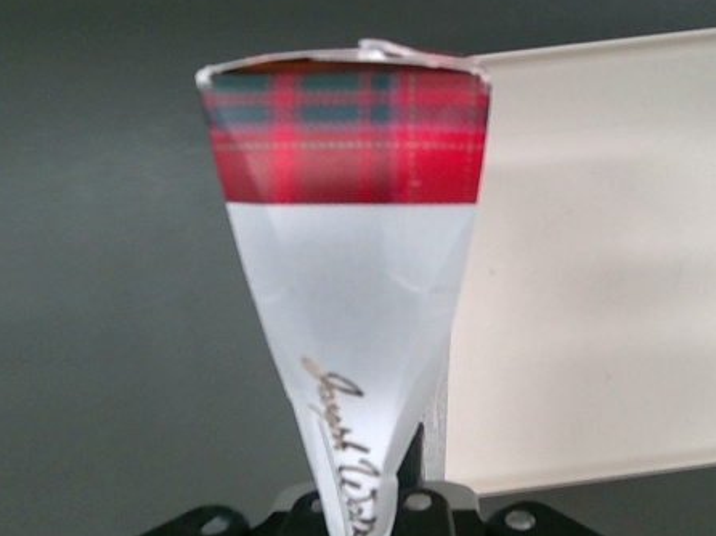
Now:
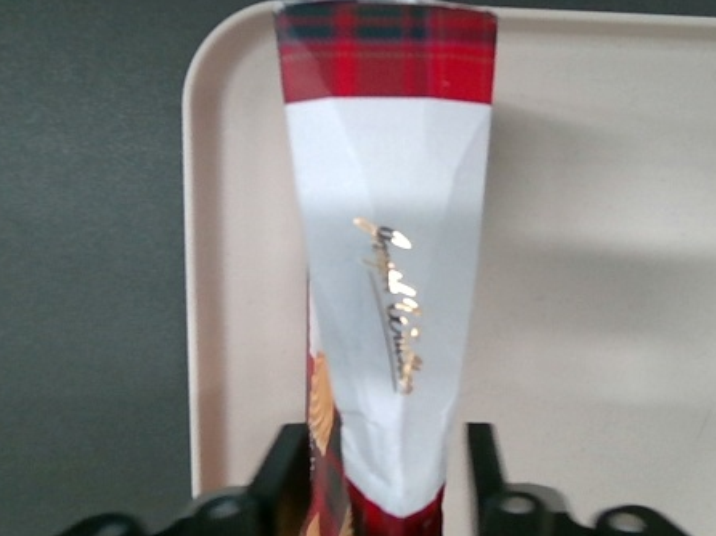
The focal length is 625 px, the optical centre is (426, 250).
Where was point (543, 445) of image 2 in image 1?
[578, 299]
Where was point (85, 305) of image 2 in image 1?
hidden
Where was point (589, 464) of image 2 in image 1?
[608, 308]
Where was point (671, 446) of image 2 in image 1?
[657, 292]
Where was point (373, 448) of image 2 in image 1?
moved
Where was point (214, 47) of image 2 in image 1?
hidden
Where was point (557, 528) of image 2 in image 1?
on the gripper
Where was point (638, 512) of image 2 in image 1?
on the gripper
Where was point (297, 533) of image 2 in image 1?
on the gripper
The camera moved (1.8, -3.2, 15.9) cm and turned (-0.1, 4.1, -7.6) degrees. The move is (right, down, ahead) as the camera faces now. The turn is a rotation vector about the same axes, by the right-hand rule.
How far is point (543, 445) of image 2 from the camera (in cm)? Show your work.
Same point in image 1: (578, 299)
Lens distortion: small
With the camera's turn undone = (578, 299) rotated by (0.1, -4.1, 7.6) degrees = (524, 314)
Shift in y = 314 - 445 = -131 px
Pixels from centre = 314 - 250 = 64 px
Depth = (focal length · move down - pixels from centre · move ahead) / shift = (625 · (-3.2) - 64 · 15.9) / (-131) = (-2000 - 1017.6) / (-131) = -3017.6 / (-131) = 23.0 cm
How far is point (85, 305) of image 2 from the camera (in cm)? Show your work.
Same point in image 1: hidden, so can't triangulate
Depth ≈ 20.6 cm
